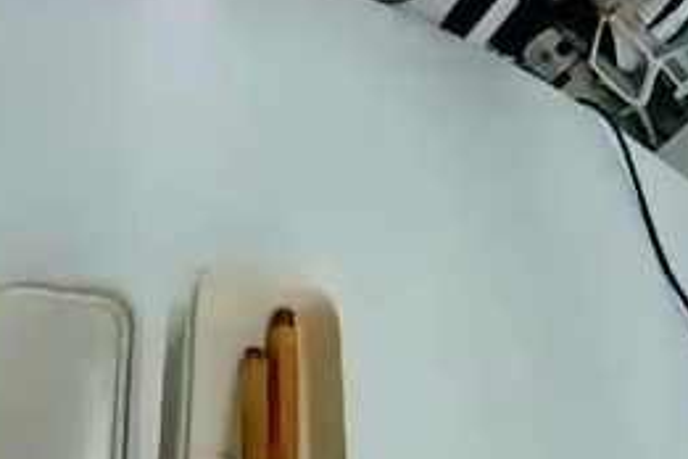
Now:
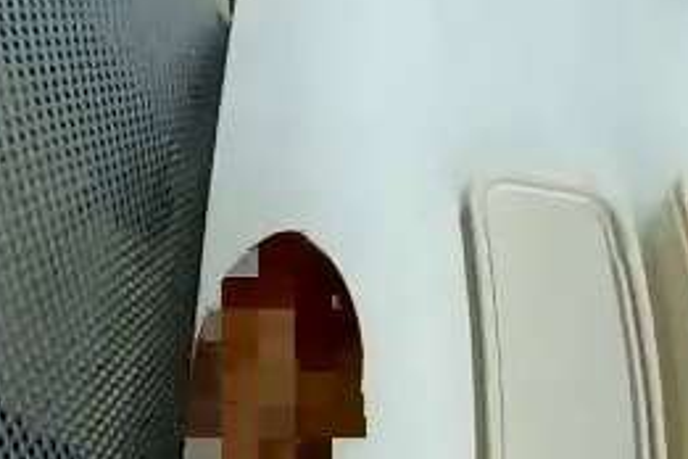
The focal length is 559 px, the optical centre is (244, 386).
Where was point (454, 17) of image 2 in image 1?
[63, 107]
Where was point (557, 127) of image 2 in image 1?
[113, 224]
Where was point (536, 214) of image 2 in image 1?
[45, 316]
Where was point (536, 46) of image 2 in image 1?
[138, 135]
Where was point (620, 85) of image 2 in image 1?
[224, 174]
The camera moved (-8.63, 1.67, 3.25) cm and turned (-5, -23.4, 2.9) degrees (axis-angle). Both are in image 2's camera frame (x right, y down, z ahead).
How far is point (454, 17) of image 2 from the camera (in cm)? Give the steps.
Same point in image 1: (63, 107)
Lens distortion: too large to triangulate
Estimated depth: about 18.8 cm
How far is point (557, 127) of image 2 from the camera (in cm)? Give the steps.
Same point in image 1: (113, 224)
Lens distortion: too large to triangulate
Estimated depth: about 16.7 cm
